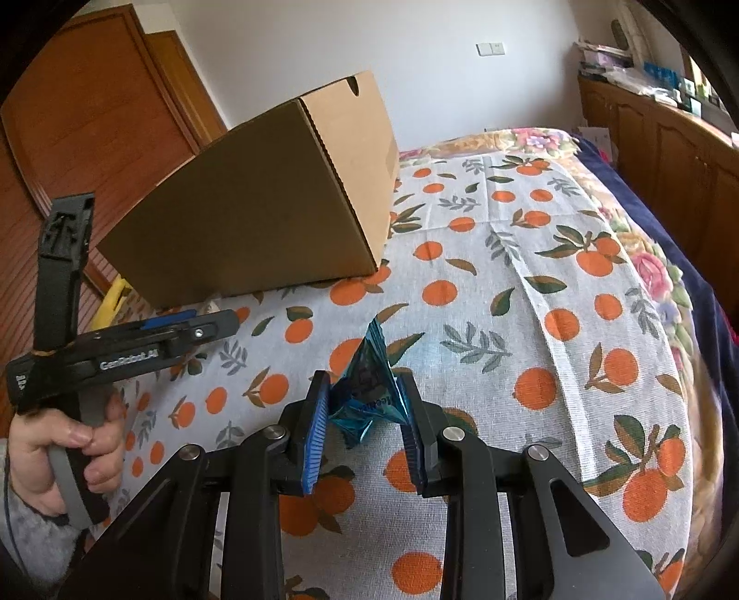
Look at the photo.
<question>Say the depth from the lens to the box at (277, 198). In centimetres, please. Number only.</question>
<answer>15.4</answer>
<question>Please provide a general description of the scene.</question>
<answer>A gripper holds a shiny, crumpled wrapper above a surface covered with a fruit-patterned cloth, on which a cardboard box rests. At the left, a person's hand holds another black gripper device. Wooden furniture and a pale wall are visible in the background.</answer>
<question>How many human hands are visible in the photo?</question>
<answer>One human hand is visible.</answer>
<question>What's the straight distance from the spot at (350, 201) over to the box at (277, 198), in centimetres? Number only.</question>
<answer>4.3</answer>
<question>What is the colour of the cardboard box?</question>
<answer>The cardboard box is brown.</answer>
